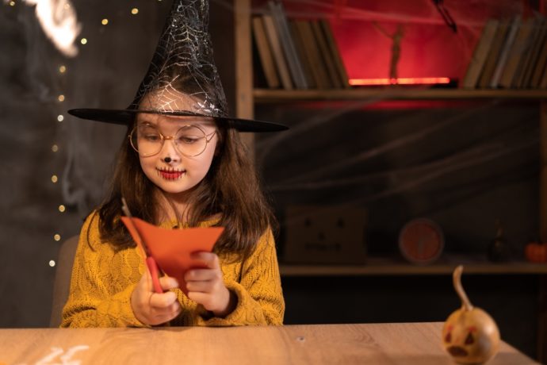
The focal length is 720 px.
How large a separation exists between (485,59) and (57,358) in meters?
2.18

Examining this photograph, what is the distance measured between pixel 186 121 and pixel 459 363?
776 mm

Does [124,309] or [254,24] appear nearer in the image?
[124,309]

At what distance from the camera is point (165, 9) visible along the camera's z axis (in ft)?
9.66

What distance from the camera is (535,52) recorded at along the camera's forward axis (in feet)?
9.08

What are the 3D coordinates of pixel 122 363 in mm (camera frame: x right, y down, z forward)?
(-215, 257, 1021)

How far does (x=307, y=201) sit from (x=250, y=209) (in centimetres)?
138

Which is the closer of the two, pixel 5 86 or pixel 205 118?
pixel 205 118

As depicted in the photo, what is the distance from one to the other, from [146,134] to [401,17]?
69.9 inches

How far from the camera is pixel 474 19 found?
9.74 ft

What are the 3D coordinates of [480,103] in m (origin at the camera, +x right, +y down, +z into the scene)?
(0.88, -0.33, 3.03)

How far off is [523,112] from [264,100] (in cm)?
113

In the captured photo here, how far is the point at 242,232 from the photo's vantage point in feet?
5.40

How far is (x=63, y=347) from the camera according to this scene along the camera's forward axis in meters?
1.10

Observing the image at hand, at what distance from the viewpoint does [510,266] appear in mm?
2766

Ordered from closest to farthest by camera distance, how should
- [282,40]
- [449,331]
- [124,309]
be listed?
1. [449,331]
2. [124,309]
3. [282,40]

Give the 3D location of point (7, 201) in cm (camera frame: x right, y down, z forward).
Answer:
(-108, 8, 290)

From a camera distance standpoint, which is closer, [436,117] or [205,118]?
[205,118]

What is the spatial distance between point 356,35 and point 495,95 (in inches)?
25.4

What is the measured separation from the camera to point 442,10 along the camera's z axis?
2.98 meters

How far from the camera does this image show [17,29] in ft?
9.41

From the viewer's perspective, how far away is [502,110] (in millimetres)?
3041

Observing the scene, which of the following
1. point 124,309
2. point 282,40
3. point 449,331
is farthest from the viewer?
point 282,40
